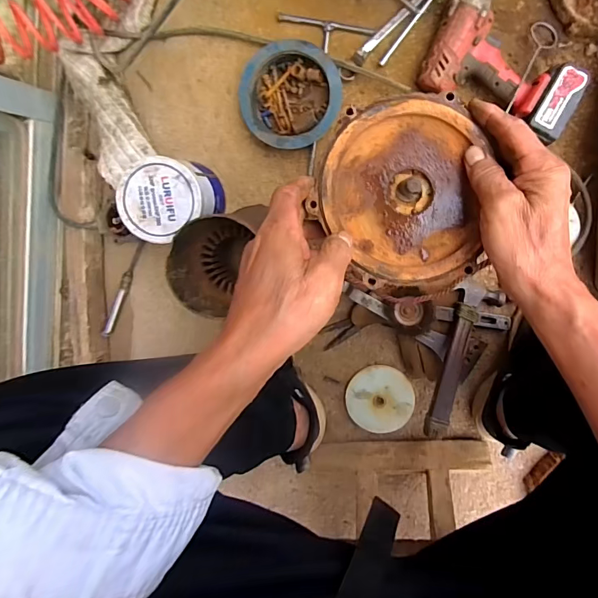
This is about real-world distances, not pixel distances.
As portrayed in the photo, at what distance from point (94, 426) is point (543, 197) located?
33.5 centimetres

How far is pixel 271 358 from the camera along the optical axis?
0.25 m

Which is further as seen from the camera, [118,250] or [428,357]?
[118,250]

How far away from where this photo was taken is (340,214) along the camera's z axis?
12.85 inches

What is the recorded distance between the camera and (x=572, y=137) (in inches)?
21.31

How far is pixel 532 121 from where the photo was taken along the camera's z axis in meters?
0.49

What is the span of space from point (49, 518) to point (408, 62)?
0.63 meters

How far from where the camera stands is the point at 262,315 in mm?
250

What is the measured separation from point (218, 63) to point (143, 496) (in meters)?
0.59

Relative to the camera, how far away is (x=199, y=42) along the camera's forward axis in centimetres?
60.4

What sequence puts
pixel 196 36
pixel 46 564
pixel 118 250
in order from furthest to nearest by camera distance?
1. pixel 118 250
2. pixel 196 36
3. pixel 46 564

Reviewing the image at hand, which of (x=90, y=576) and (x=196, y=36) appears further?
(x=196, y=36)

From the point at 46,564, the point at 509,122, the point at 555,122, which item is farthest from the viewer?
the point at 555,122

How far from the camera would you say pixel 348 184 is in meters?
0.32

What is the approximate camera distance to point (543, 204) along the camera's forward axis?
24.1 centimetres

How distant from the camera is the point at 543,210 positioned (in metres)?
0.24

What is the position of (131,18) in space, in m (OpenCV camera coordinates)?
(-0.250, -0.431, 0.625)

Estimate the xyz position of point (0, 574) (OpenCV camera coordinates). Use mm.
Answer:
(-127, 119, 220)

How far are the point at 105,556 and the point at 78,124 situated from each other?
70.3cm

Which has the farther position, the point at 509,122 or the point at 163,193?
the point at 163,193

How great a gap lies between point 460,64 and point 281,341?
49.5 centimetres

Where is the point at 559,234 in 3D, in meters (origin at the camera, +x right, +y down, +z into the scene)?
(0.172, -0.042, 0.243)

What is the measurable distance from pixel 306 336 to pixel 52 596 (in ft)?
0.54
